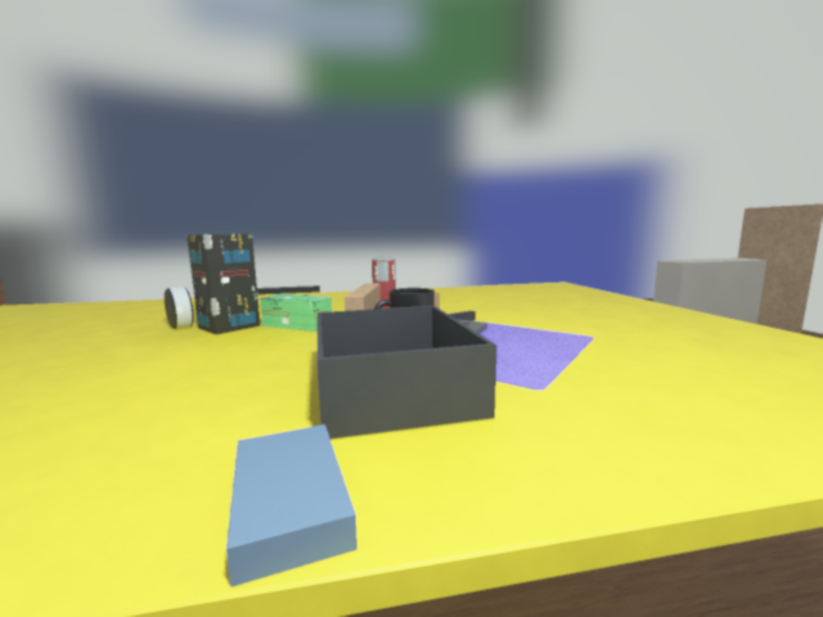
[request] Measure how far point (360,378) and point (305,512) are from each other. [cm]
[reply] About 14 cm.
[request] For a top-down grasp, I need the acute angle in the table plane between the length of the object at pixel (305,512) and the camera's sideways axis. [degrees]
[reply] About 69 degrees.
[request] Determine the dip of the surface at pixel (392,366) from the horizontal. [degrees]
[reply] About 90 degrees.
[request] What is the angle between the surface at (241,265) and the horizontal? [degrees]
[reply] About 90 degrees.
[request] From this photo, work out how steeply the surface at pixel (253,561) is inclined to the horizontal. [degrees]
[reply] About 90 degrees.
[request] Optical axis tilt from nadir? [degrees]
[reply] About 79 degrees.
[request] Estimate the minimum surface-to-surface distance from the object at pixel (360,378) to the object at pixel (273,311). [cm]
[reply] About 21 cm.
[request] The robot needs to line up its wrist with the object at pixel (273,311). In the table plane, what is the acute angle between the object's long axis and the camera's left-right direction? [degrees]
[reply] About 23 degrees.
